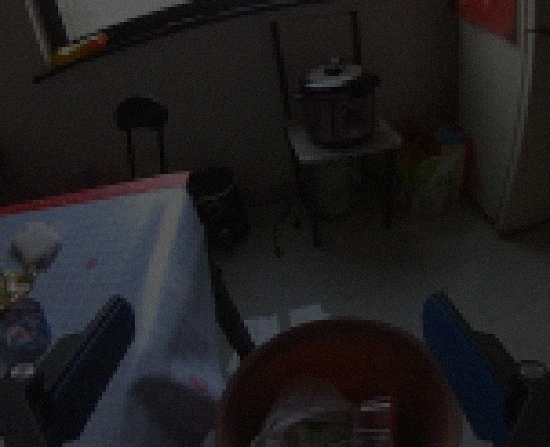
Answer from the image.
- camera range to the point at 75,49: 116.8 centimetres.
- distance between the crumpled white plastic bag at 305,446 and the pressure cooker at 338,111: 100.0 centimetres.
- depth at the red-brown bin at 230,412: 35.1 centimetres.
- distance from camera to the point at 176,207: 60.2 centimetres.
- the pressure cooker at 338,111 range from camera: 112.0 centimetres.
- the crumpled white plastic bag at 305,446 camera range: 37.1 centimetres.
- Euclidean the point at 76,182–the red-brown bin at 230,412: 152.3 centimetres.
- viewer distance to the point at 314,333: 41.4 centimetres.
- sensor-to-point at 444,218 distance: 147.4 centimetres.
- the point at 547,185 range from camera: 116.0 centimetres.
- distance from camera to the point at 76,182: 151.0 centimetres.
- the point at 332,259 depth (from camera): 143.3 centimetres.
